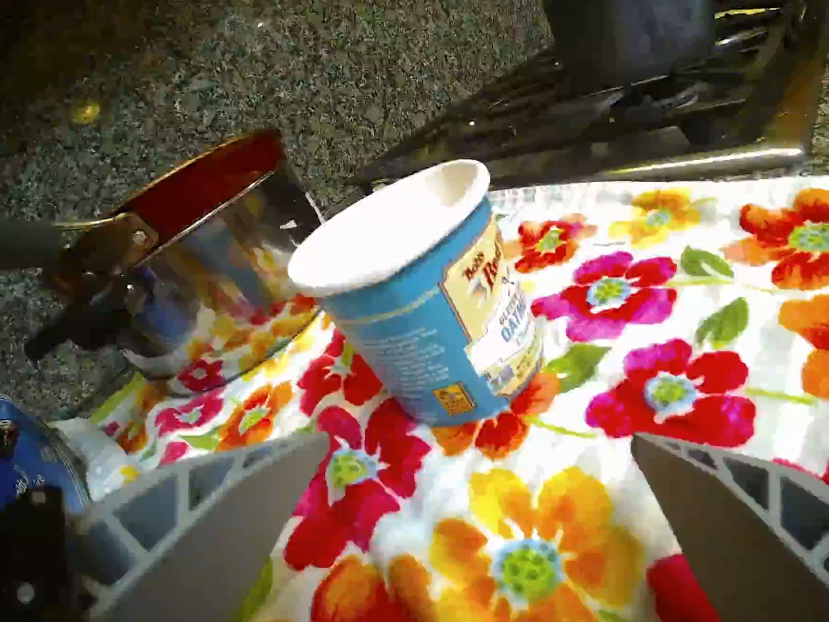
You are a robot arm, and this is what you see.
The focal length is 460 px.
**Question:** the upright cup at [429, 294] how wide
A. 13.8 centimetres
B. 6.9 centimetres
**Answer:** B

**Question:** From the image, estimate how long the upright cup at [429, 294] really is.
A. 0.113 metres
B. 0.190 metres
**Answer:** A

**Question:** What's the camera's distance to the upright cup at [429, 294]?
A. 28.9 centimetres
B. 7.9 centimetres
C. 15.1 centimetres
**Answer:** C

